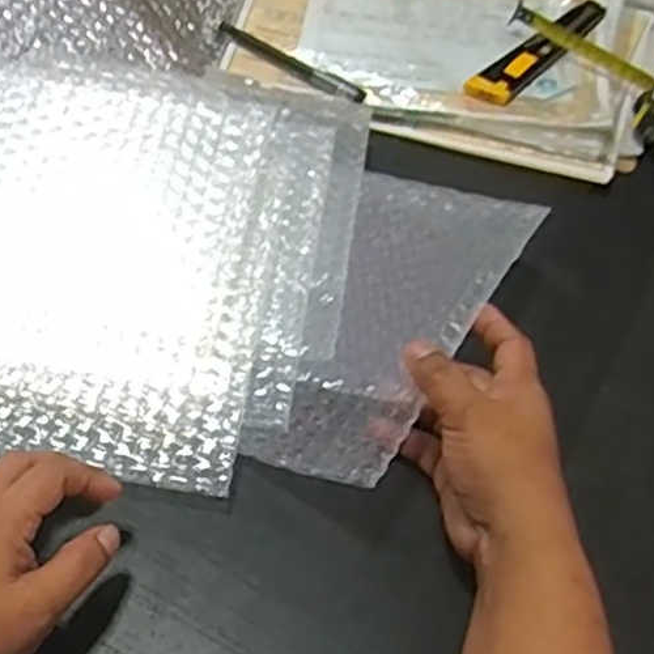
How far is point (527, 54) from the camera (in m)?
0.661
